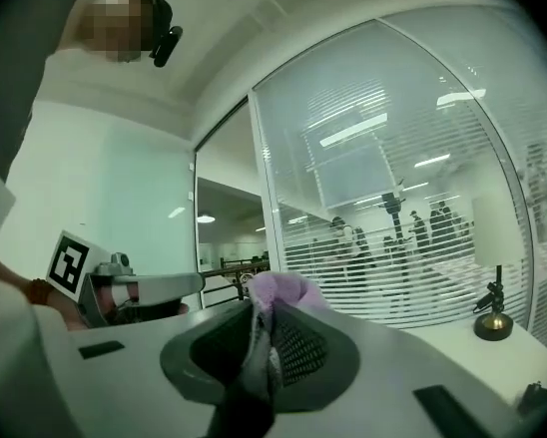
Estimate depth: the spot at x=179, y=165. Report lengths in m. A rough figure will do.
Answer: 1.32
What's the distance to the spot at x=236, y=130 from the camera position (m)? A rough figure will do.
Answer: 1.30
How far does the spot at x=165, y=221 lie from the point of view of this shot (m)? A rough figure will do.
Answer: 1.12
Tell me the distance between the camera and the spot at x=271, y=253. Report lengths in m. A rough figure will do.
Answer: 0.73
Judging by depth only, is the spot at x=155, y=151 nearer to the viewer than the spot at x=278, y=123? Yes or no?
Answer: no
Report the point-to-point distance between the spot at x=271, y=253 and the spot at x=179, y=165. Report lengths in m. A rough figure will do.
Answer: 1.32
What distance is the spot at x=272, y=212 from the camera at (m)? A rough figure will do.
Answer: 0.76
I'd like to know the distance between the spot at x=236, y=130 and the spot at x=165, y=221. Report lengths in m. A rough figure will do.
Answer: 1.06
